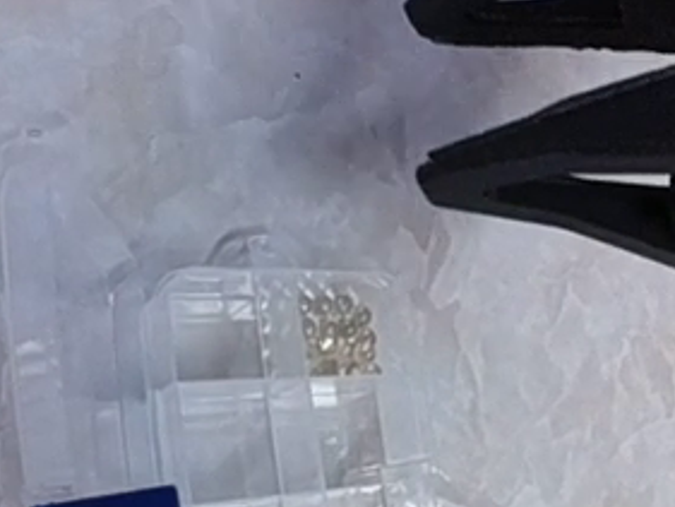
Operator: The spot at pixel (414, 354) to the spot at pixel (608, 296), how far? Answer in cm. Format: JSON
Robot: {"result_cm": 8.7}
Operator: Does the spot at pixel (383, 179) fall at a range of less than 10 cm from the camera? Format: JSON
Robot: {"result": false}
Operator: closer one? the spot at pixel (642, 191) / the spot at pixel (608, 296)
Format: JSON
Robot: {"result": "spot at pixel (642, 191)"}
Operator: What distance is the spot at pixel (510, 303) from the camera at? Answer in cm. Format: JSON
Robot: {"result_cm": 25.1}
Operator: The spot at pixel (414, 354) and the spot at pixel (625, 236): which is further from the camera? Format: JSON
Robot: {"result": "spot at pixel (414, 354)"}
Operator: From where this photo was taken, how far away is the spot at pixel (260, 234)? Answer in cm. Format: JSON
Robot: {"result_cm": 21.5}
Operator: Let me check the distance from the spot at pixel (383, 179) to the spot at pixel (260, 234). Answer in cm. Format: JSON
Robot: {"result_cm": 4.5}
